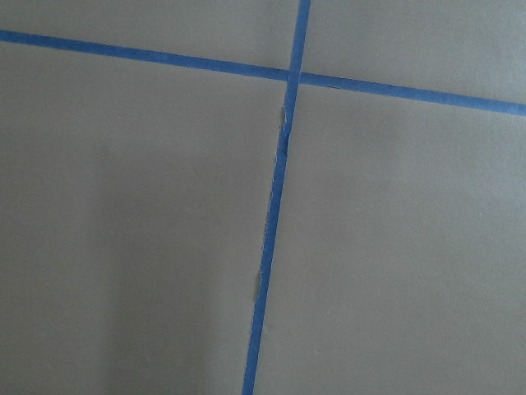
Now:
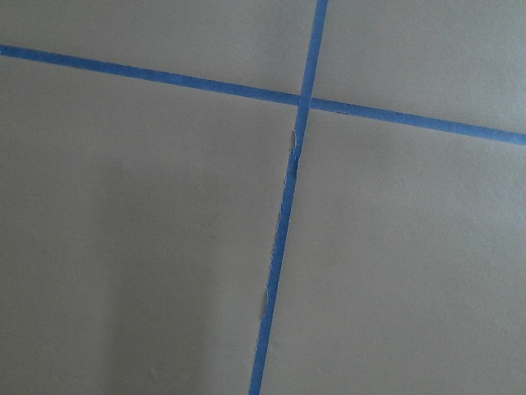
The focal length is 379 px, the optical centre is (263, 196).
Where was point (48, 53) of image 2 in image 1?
[30, 34]
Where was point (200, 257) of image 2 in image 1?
[191, 239]
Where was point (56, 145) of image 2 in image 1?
[41, 128]
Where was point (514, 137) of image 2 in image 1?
[511, 107]
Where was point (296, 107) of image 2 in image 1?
[285, 82]
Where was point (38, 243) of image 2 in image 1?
[26, 229]
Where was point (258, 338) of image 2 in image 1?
[252, 320]
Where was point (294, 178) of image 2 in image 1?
[285, 155]
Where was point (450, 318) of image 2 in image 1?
[449, 294]
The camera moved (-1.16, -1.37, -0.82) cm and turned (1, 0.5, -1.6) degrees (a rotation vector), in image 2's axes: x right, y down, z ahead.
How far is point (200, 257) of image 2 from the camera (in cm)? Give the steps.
Match in image 1: (191, 239)
Lens distortion: small
Corrected for the turn = (191, 239) rotated by (-1, -0.5, 1.6) degrees = (186, 244)
Parallax in x = 186 − 200 = -14 px
Pixels from centre = 186 − 263 = -77 px
Depth = (focal length × move right − pixels from centre × move ahead) / parallax = (379 × (-1.16) − (-77) × (-0.82)) / (-14) = (-439.64 − 63.14) / (-14) = -502.78 / (-14) = 35.9 cm
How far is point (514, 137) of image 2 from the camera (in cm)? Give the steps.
Match in image 1: (511, 107)
Lens distortion: small
Corrected for the turn = (511, 107) rotated by (-1, -0.5, 1.6) degrees = (508, 121)
Parallax in y = 121 − 137 = -16 px
Pixels from centre = 121 − 196 = -75 px
Depth = (focal length × move down − pixels from centre × move ahead) / parallax = (379 × (-1.37) − (-75) × (-0.82)) / (-16) = (-519.23 − 61.5) / (-16) = -580.73 / (-16) = 36.3 cm
